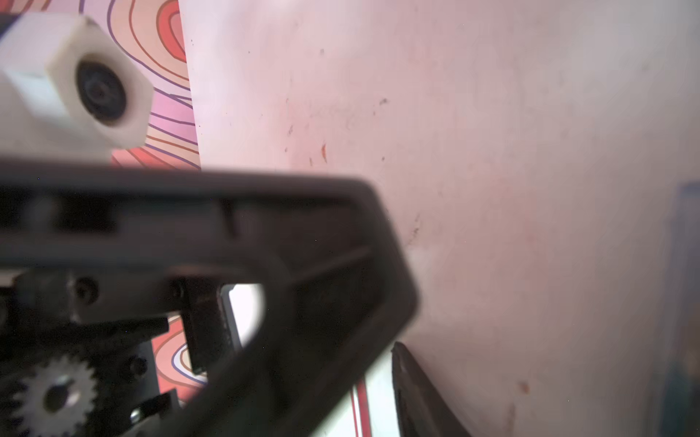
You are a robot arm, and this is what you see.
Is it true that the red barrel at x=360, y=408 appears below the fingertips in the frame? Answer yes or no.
Yes.
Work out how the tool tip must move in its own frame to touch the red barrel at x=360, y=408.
Right by 1.0 centimetres / down by 4.6 centimetres / forward by 0.8 centimetres.
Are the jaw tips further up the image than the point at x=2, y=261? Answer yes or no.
No.
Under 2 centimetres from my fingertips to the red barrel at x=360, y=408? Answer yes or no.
No.
